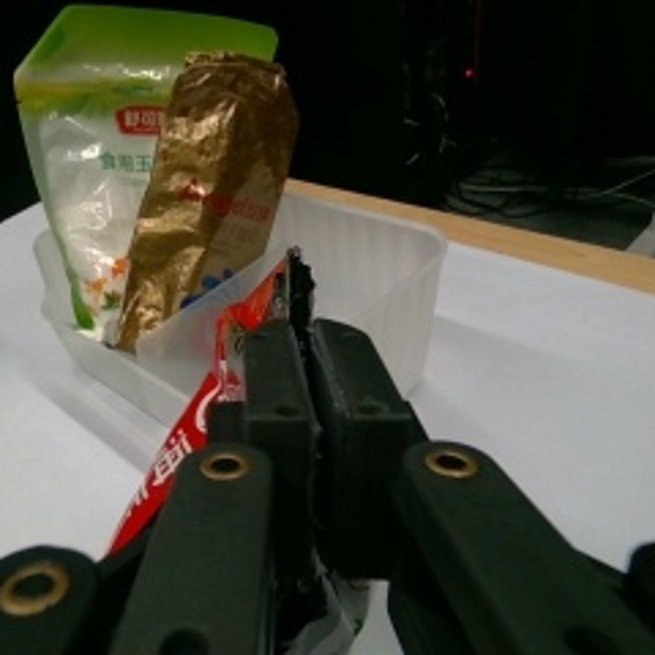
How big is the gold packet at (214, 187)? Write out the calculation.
True size ≈ 13.8 cm
Opposite edges: (183, 303), (249, 58)
Apparent size = sqrt((249 - 183)^2 + (303 - 58)^2) = 254 px
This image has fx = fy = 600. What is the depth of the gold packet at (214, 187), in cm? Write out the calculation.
Depth = focal length * true size / apparent size = 600 * 13.8 / 254 = 32.6 cm
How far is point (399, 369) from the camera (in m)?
0.32
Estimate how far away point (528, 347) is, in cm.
35.7
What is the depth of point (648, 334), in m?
0.35
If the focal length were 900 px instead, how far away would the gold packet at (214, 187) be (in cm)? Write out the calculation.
Depth = focal length * true size / apparent size = 900 * 13.8 / 254 = 48.9 cm
